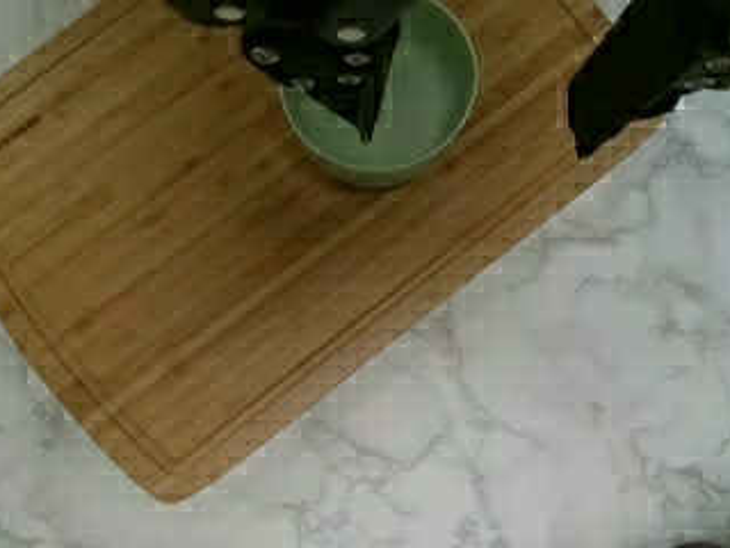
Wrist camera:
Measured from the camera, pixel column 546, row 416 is 44.1 centimeters away.
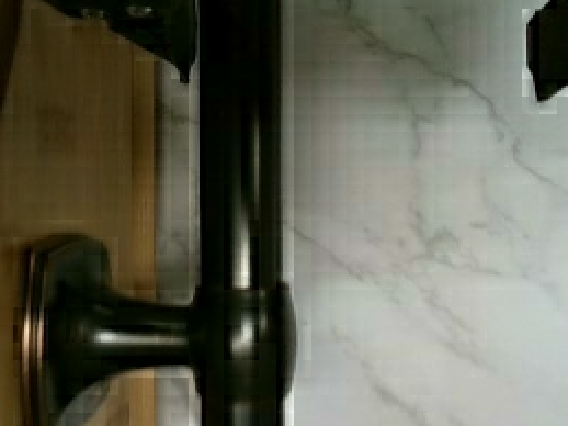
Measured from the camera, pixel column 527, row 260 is 25.1 centimeters away.
